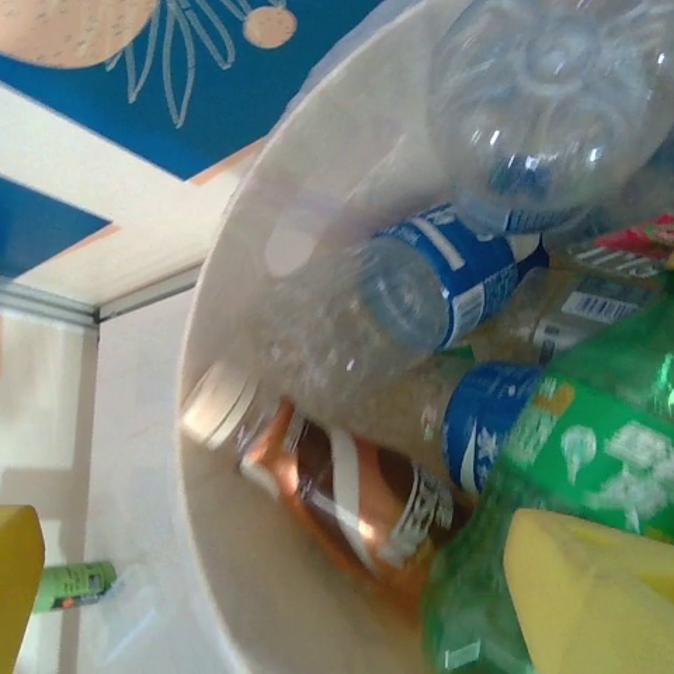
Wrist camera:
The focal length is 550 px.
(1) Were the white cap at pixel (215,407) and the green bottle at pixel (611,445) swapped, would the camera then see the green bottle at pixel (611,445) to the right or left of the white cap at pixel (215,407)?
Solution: left
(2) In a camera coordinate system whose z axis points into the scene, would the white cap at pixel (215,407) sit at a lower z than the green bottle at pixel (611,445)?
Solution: no
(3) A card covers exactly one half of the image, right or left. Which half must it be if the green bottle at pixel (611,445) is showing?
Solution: left
